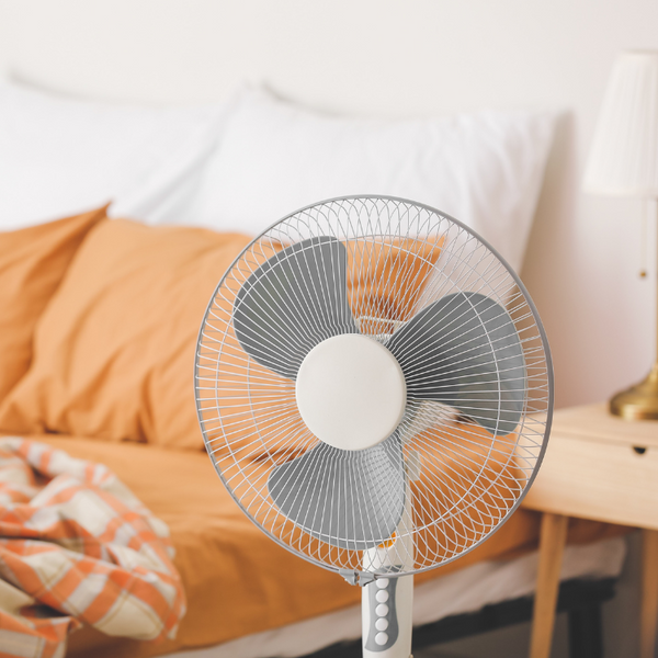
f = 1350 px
Tell me how far into the scene the gray fan blade @ (465, 360) sits, measured from the camera. (Unit: feet)
Answer:
About 4.6 ft
Judging by depth only, is the white fan hub cap @ (351, 392) nearer to the viewer than the white pillow @ (376, 161)?
Answer:
Yes
Of the point at (144, 564) and the point at (301, 310), which one is farther from the camera?
Answer:
The point at (144, 564)
Taking the point at (408, 413) as the closer one, how much farther is the point at (607, 476), in feet?
Answer:
About 2.0 ft
What's the straight distance from the white pillow @ (376, 161) over to the fan stand pole @ (389, 594), in feet?
Answer:
About 3.8 ft
